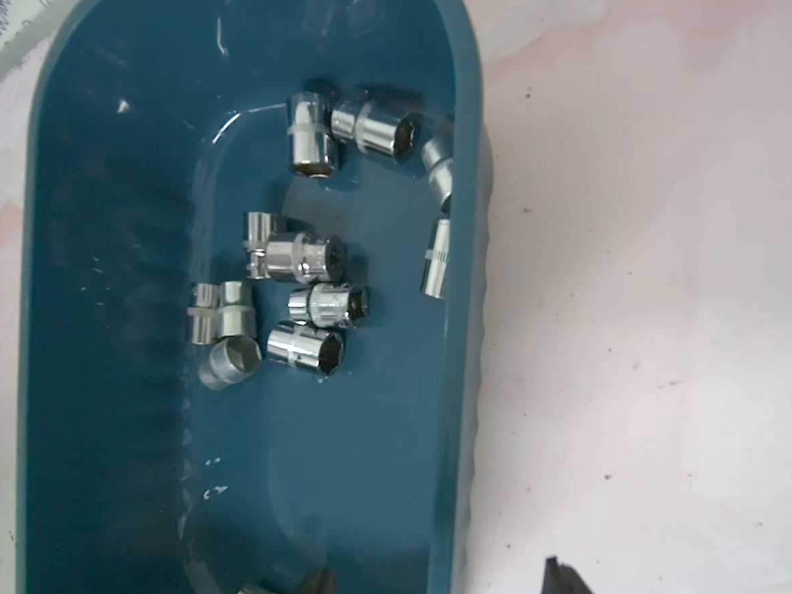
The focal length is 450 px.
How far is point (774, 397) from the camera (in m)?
0.139
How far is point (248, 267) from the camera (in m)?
0.190
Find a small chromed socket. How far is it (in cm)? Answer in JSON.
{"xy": [307, 347], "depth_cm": 18.0}
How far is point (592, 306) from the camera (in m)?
0.158
